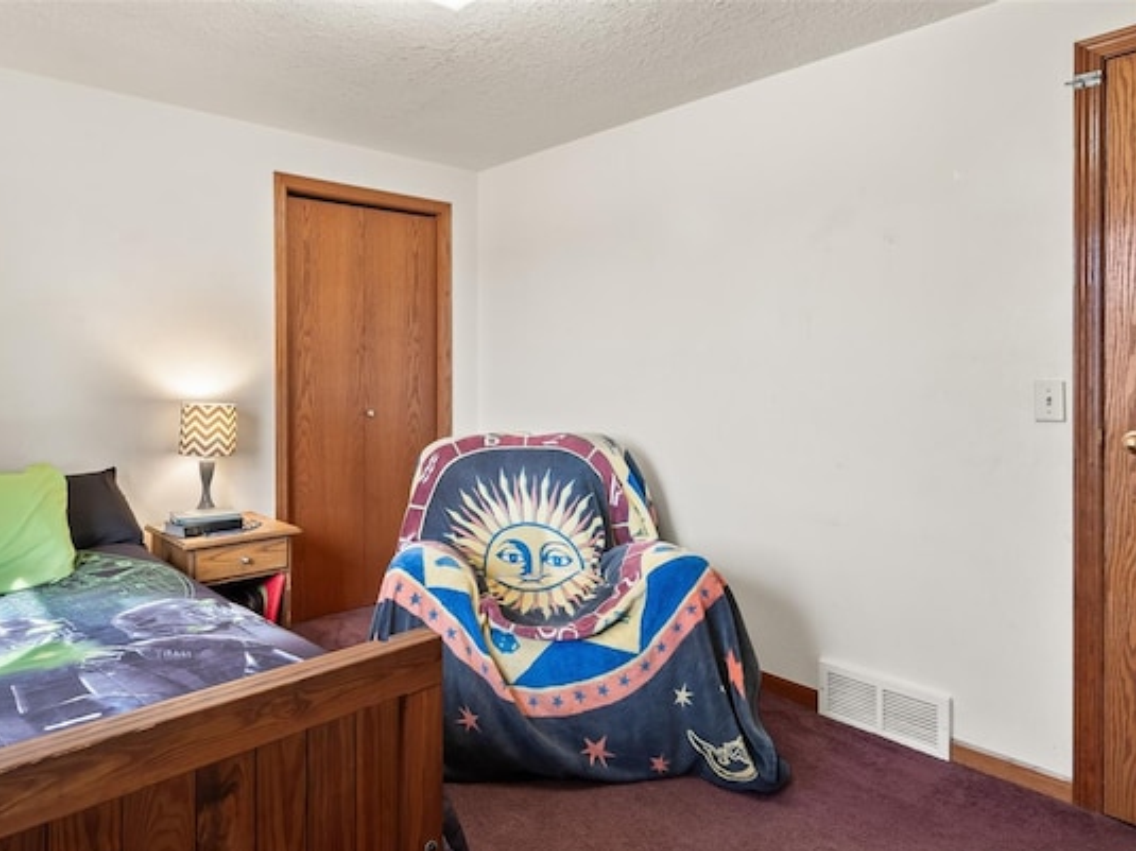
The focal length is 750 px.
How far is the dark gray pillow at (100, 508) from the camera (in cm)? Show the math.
Edges: (107, 468), (107, 546)
Physical size: about 27.0 cm
Apparent size = 546 - 468 = 78 px
Depth = focal length * physical size / apparent size = 750 * 27.0 / 78 = 259.6 cm
